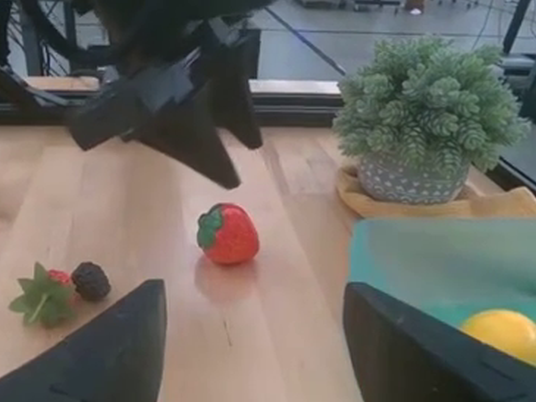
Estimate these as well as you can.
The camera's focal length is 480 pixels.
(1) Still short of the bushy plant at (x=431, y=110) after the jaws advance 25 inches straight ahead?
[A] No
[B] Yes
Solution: [A]
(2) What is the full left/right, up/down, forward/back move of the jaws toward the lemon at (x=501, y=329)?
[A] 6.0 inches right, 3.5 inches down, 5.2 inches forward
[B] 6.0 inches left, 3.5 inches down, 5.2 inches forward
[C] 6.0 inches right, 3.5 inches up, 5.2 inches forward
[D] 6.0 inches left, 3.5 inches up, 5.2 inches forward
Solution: [A]
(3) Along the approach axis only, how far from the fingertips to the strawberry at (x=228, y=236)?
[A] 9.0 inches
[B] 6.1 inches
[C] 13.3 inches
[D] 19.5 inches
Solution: [A]
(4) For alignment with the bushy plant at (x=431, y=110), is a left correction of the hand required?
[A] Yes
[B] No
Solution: [B]
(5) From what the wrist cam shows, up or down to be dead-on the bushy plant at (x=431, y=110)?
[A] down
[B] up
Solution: [B]
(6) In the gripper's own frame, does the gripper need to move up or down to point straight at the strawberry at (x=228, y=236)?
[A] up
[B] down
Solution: [B]
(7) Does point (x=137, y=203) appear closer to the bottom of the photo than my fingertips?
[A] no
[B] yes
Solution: [A]
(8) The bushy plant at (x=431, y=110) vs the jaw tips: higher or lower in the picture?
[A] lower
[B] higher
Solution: [B]
